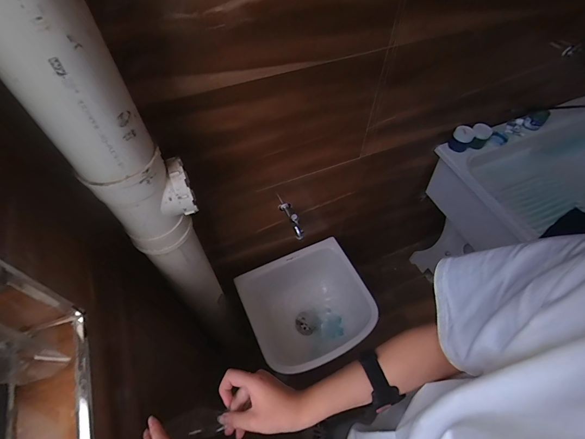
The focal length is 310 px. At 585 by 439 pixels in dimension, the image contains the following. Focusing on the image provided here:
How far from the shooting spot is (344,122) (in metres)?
0.765

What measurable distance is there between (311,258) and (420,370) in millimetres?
725

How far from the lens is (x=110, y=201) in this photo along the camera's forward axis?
1.508 feet

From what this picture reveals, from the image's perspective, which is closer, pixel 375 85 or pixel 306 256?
pixel 375 85

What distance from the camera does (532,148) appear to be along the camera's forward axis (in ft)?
3.812

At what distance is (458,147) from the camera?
3.301 ft

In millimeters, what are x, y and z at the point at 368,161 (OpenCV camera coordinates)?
(233, -180, 943)

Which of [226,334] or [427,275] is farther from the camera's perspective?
[427,275]

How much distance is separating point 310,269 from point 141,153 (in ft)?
2.700

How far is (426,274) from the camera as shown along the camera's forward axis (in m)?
1.633

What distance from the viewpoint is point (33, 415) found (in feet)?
1.561

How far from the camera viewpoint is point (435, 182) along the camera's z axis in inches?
42.77

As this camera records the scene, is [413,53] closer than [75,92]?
No

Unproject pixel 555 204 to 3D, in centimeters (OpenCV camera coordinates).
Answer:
(82.2, -4.7, 95.7)

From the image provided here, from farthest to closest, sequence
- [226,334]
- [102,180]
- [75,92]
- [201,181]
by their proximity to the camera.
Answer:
[226,334]
[201,181]
[102,180]
[75,92]

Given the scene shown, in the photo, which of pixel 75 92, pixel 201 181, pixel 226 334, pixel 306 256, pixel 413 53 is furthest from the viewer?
pixel 306 256

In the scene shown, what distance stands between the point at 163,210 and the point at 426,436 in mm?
470

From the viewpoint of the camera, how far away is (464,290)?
0.357m

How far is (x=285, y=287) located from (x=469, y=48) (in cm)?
92.7

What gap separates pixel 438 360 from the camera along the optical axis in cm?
40.6

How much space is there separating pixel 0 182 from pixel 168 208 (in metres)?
0.207

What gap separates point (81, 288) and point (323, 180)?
686 millimetres

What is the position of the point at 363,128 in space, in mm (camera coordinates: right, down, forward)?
(183, -235, 792)
